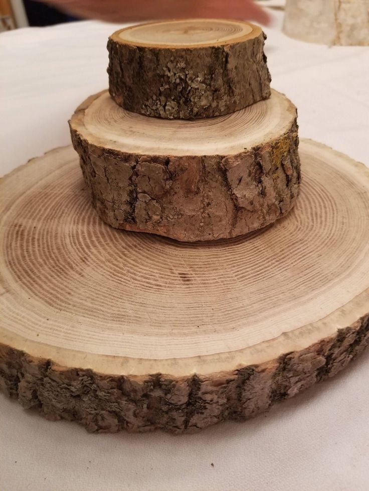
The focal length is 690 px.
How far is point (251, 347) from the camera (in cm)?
47.7
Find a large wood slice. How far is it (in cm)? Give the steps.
Position in the image: (190, 169)
Endpoints: (81, 163), (298, 173)
Apparent size = sqrt((298 - 81)^2 + (173 - 163)^2) = 217 px
Actual size ≈ 17.0 cm
Depth = focal length * actual size / apparent size = 690 * 17.0 / 217 = 54.1 cm
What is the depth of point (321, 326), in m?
0.49
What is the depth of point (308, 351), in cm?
47.9
